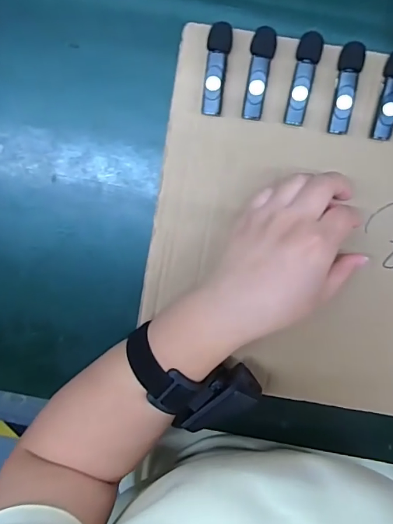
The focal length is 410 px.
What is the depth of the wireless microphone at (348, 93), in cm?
32.1
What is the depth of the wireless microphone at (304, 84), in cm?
32.1
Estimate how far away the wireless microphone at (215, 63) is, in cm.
32.2
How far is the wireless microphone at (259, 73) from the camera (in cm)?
32.1
